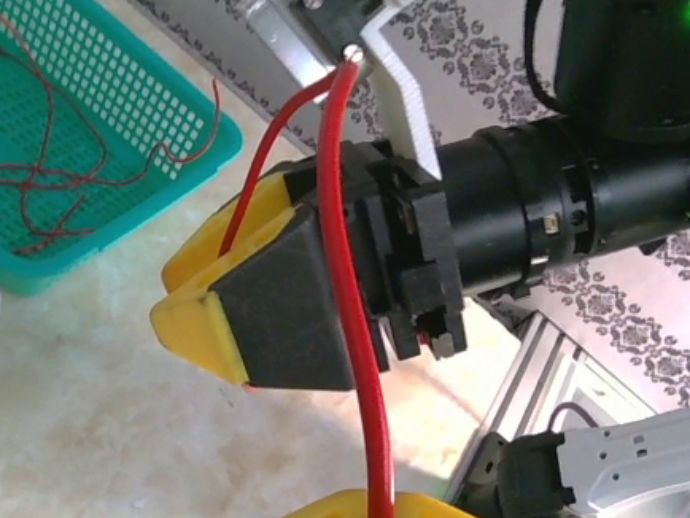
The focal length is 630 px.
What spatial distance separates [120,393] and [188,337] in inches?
14.24

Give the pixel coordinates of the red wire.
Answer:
(353,312)

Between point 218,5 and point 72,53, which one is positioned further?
point 218,5

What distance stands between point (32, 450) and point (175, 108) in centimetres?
33.5

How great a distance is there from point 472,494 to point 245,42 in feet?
2.043

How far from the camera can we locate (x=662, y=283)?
2.333ft

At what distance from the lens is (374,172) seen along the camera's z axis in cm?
20.4

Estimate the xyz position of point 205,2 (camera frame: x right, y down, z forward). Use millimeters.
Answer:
(-179, -332, 839)

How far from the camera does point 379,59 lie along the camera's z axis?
0.628ft

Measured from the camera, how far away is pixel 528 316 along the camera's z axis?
2.699 feet

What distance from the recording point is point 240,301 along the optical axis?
0.187 metres

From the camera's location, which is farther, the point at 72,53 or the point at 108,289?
the point at 72,53

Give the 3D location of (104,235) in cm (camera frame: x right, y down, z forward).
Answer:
(-18.1, -1.7, 48.1)

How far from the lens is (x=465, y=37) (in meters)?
0.687

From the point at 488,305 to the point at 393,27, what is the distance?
14.70 inches

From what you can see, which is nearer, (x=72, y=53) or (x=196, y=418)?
(x=196, y=418)

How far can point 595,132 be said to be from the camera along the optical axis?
7.99 inches

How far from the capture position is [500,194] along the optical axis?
0.210 metres
